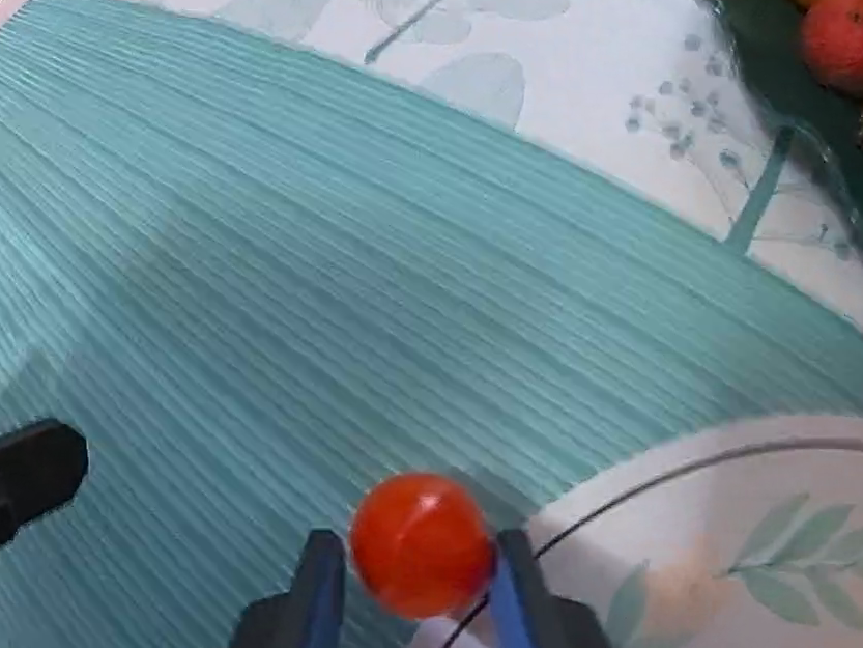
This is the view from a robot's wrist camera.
If you read the photo like a line of Hebrew text, does the white patterned plate at pixel (854, 560) come after or before the middle?
A. after B. before
B
Should the camera pan left to bring the white patterned plate at pixel (854, 560) to the centre of the shot?
A. yes B. no
B
